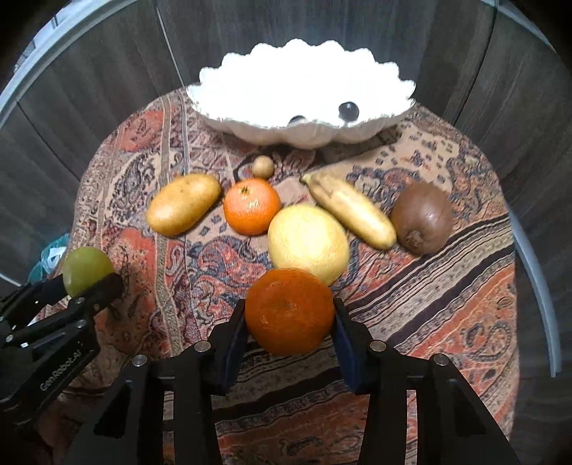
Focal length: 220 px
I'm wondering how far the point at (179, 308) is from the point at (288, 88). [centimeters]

About 33.8 cm, straight-line.

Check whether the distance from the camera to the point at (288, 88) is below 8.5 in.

nope

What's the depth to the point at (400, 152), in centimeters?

Maybe 22.3 cm.

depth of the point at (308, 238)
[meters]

Around 0.132 m.

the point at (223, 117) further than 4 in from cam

yep

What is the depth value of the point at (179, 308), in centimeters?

It's 16.4 cm away.

